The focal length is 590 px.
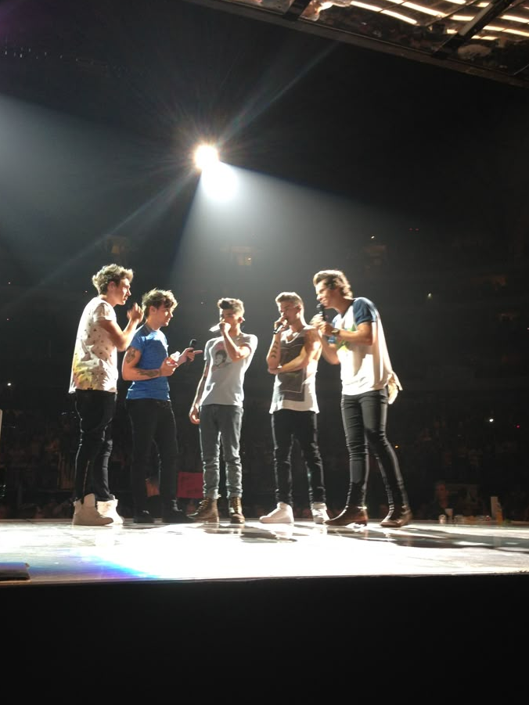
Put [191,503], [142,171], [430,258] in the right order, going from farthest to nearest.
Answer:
[430,258] > [142,171] > [191,503]

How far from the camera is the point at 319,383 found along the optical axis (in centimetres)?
1196

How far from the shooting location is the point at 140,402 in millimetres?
3657

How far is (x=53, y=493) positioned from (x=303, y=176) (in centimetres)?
650

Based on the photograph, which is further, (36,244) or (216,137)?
(36,244)

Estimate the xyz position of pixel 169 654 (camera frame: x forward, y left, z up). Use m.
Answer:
(1.19, 0.19, -0.61)

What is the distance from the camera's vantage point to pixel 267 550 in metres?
1.98

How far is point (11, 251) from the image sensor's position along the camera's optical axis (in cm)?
1121

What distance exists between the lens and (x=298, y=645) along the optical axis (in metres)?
1.30

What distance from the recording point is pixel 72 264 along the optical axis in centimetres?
1137

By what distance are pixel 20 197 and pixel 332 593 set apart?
1156 cm

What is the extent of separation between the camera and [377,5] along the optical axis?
258 cm

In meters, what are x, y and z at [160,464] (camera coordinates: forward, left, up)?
(3.74, 0.66, -0.72)

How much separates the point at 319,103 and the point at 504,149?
3.75m

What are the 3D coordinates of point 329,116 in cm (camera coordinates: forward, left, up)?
(746, -83, 301)

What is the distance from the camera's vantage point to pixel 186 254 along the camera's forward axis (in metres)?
12.6

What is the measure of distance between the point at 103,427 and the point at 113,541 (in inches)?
37.5

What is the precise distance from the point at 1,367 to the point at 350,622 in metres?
10.2

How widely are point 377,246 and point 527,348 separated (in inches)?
159

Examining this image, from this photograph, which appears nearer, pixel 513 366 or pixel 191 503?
pixel 191 503

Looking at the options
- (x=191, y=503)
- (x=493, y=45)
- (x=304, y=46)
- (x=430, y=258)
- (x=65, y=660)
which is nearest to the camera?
(x=65, y=660)

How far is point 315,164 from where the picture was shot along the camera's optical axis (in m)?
9.63

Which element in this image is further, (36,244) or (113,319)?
(36,244)
